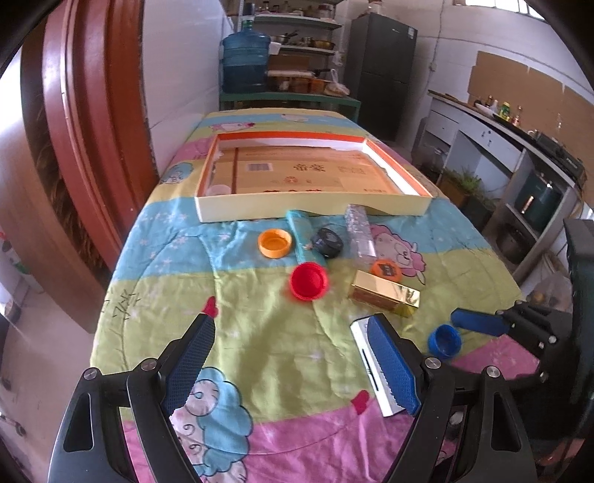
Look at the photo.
Q1. Grasp planning: width of the orange cap located at (275, 242)?
A1. Just about 3.2 cm.

Q2. Can you estimate how wide the red cap located at (308, 281) actually is?
A2. 3.1 cm wide.

Q3. I need to know which is nearer the camera, the orange cap located at (275, 242) or the shallow orange-rimmed box tray.
A3. Should be the orange cap.

